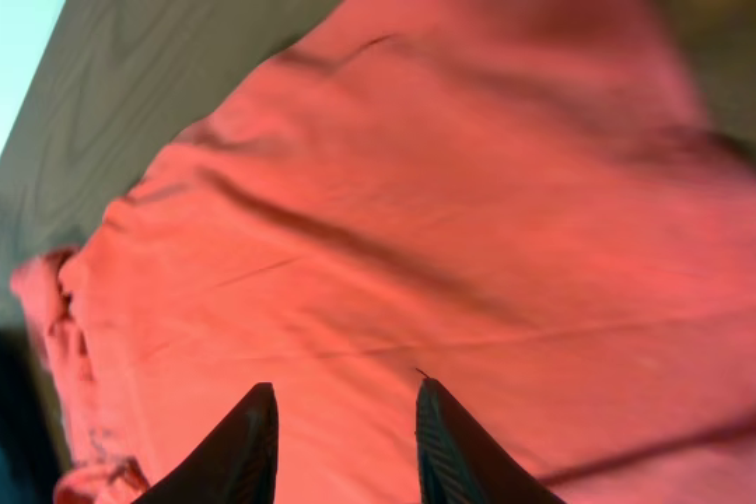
the red fabric at <455, 205> fingertip range = 15.6 cm.
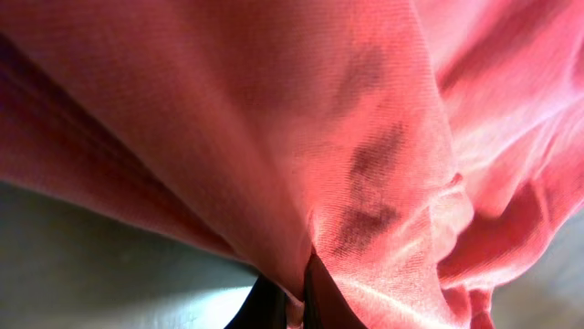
the red cloth at <266, 127> fingertip range = 4.7 cm.
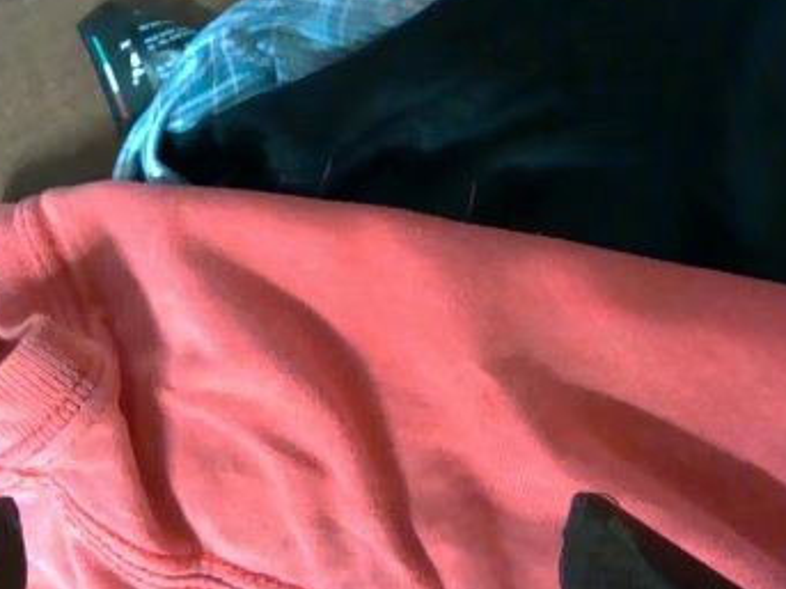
the red fabric at <292, 399> fingertip range = 5.3 cm.
